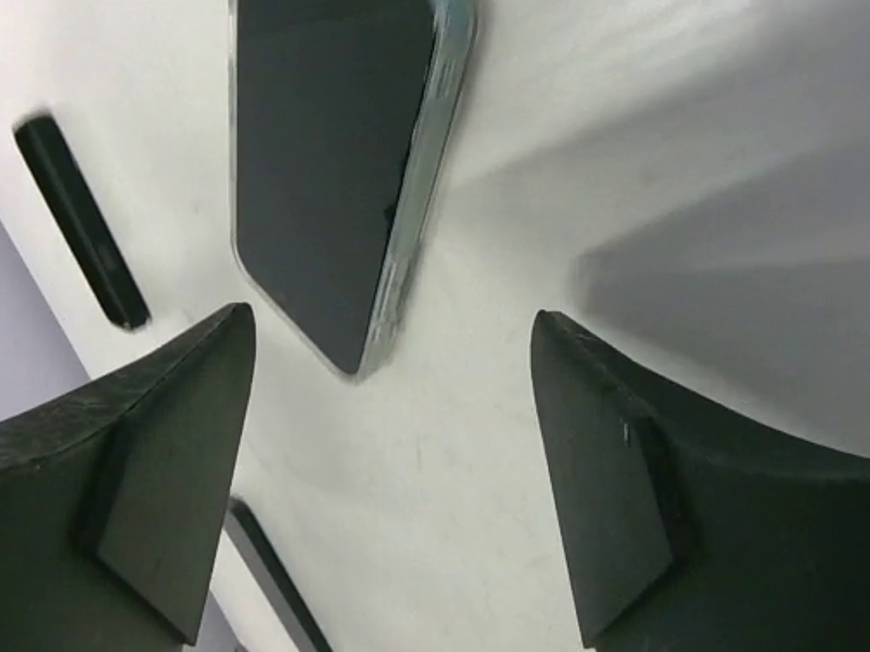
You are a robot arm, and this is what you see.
Determine whether the phone at (353, 7) is within 16 centimetres of the end-effector fingertips.

yes

